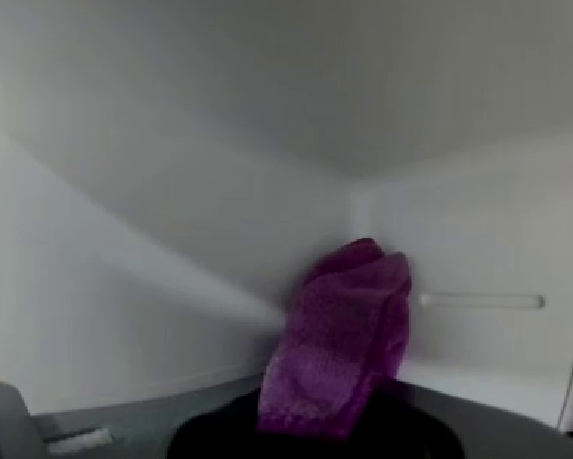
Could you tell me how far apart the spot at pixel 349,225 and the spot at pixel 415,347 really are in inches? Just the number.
3.2
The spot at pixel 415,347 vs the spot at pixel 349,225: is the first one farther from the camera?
No.
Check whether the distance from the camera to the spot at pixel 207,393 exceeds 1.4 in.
Yes.
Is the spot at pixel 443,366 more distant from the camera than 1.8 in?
Yes.
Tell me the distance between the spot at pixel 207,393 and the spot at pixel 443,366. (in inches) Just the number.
4.3
